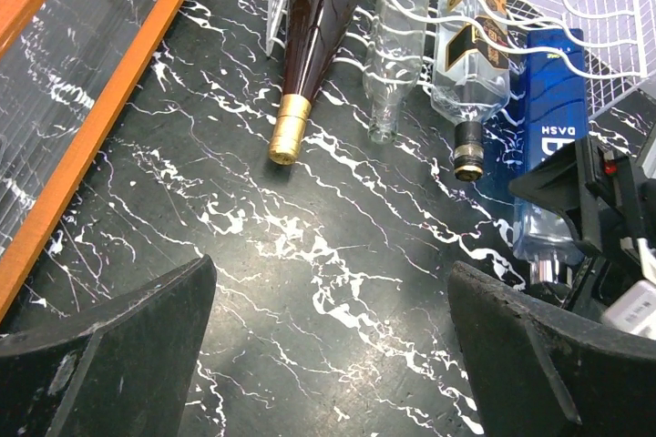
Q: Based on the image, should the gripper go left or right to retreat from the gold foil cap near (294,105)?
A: Right
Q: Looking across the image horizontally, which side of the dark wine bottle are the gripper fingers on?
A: Right
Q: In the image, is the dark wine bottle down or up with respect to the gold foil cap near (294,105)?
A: Up
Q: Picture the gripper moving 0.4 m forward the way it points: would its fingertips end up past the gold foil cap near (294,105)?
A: Yes
